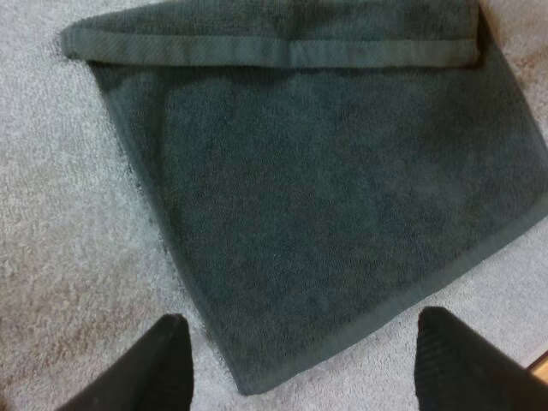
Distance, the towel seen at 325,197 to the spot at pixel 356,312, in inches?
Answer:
My estimate is 3.1 inches.
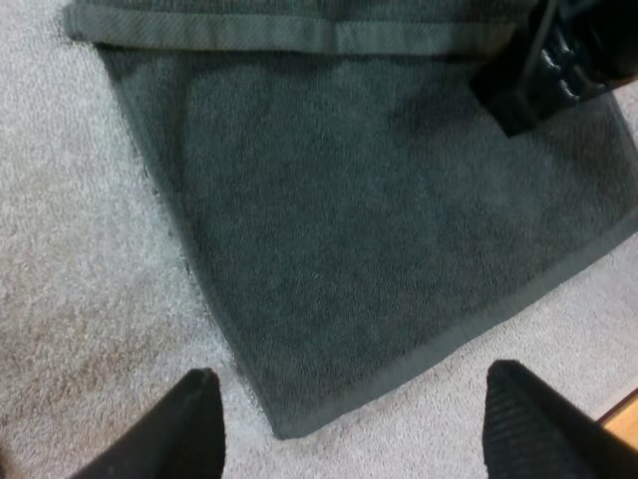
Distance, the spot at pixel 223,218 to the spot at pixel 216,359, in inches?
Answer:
My estimate is 2.9 inches.
